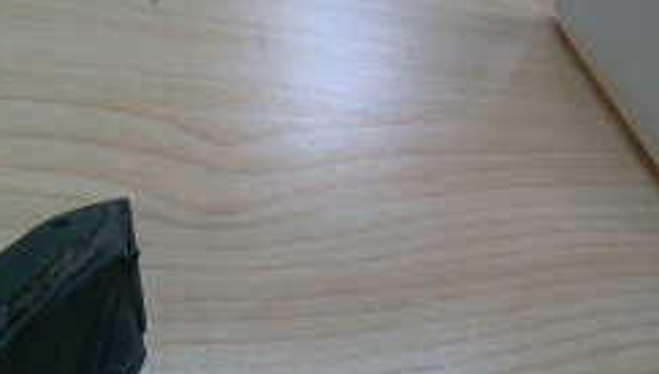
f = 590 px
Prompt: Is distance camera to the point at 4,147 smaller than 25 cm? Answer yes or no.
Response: yes

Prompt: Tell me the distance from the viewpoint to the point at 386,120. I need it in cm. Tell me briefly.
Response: From the lens, the point at 386,120 is about 24.2 cm away.

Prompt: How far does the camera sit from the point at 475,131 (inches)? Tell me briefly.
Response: The point at 475,131 sits 9.9 in from the camera.

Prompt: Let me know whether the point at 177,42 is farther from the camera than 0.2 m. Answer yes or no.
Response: yes

